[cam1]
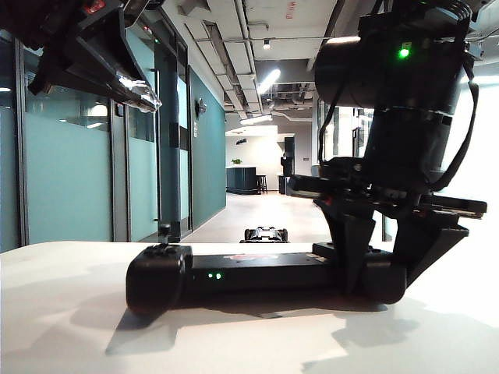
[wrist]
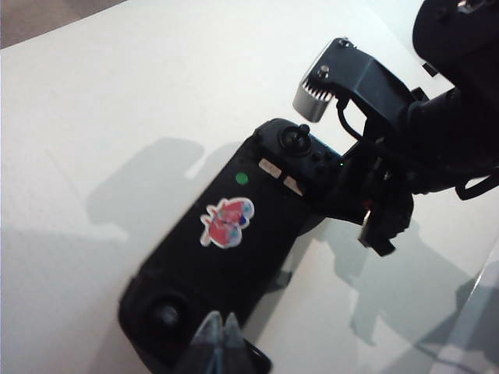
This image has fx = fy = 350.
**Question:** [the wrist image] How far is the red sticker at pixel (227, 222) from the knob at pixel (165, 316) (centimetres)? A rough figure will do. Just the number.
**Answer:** 8

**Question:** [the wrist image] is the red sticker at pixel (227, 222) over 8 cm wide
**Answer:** No

